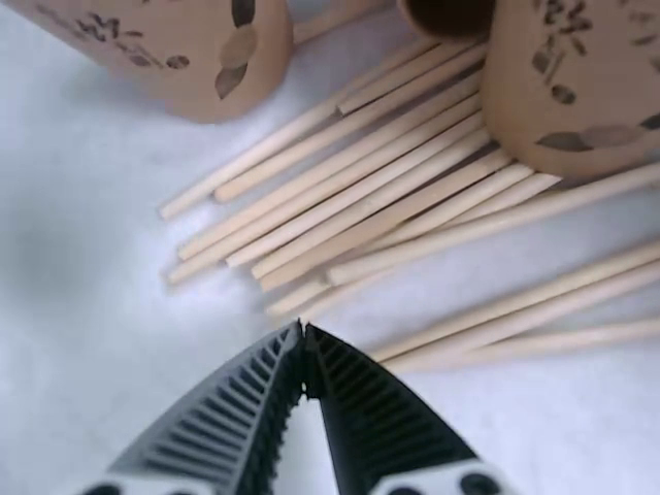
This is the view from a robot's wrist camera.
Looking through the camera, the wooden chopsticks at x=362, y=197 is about 14 centimeters away.
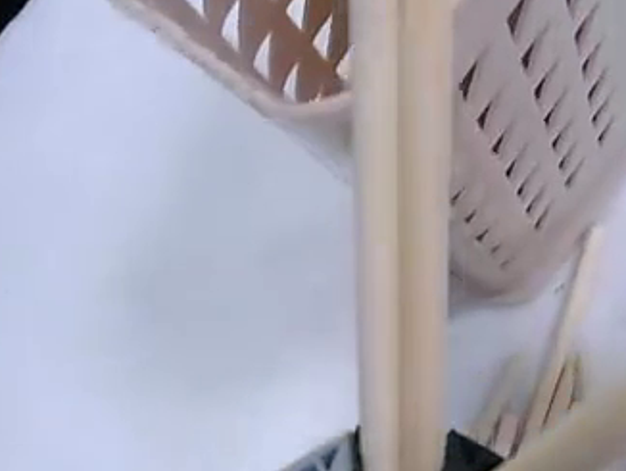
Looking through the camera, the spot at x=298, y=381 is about 31 centimeters away.
